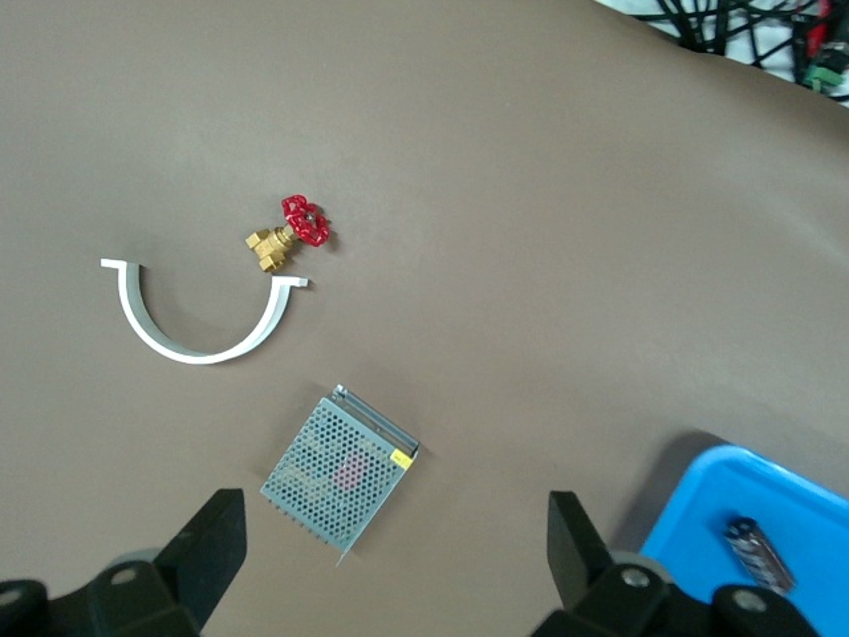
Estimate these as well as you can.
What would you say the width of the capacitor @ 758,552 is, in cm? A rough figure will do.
3 centimetres

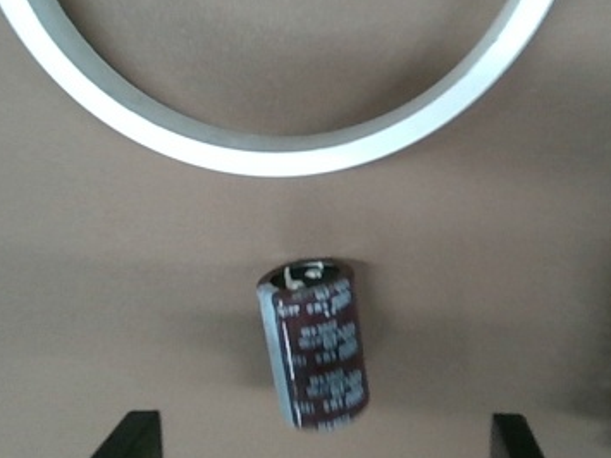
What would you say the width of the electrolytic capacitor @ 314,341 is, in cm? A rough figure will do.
3 centimetres

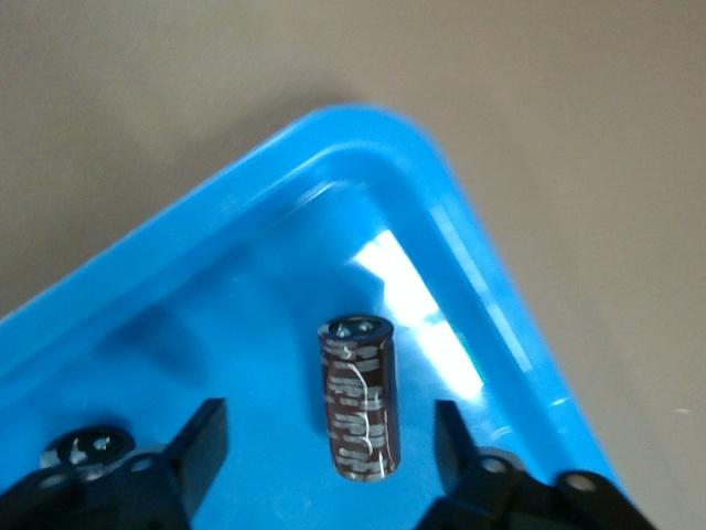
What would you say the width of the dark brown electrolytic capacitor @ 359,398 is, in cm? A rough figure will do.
3 centimetres

